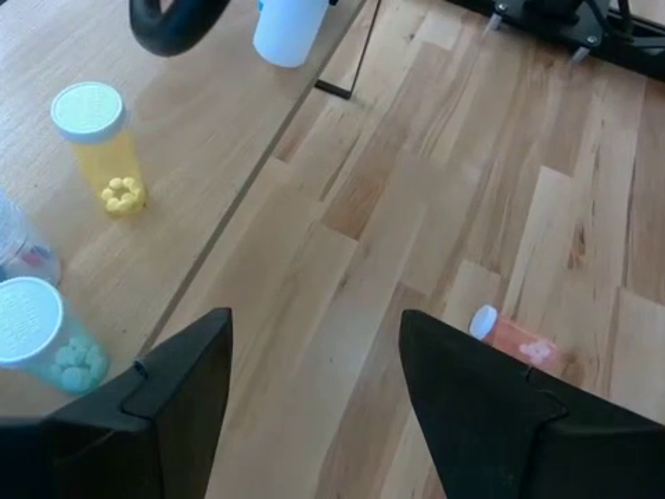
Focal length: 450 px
Operator: In the camera view, does sliding the labelled white bottle at [295, 22] toward the yellow bottle at [89, 112] mean moving it left or right?
A: left
B: right
Robot: A
Operator: Suppose we store range-from-camera for the white cap at [14, 326] and the orange-pink medicine bottle at [495, 330]. Which gets the maximum of the two ranges, the white cap at [14, 326] or the orange-pink medicine bottle at [495, 330]?
A: the white cap
B: the orange-pink medicine bottle
Robot: B
Operator: Suppose a depth sensor read the labelled white bottle at [295, 22] as exactly as far away as the white cap at [14, 326], and the reading for the white cap at [14, 326] was accurate. Was the reading for the labelled white bottle at [295, 22] too low or too high?
A: too high
B: too low
Robot: B
Operator: If the photo were cut vertically halfway between the yellow bottle at [89, 112] and the orange-pink medicine bottle at [495, 330], would the orange-pink medicine bottle at [495, 330] be on the right or left piece?
A: left
B: right
Robot: B
Operator: If someone wrongly assumed the labelled white bottle at [295, 22] and the yellow bottle at [89, 112] were equally far from the camera, would they overestimate or underestimate how big the yellow bottle at [89, 112] is compared with the labelled white bottle at [295, 22]?
A: overestimate
B: underestimate
Robot: A
Operator: If the camera were rotated 180 degrees about its viewing axis, would the white cap at [14, 326] appear to the left of the gripper?
A: yes
B: no
Robot: B
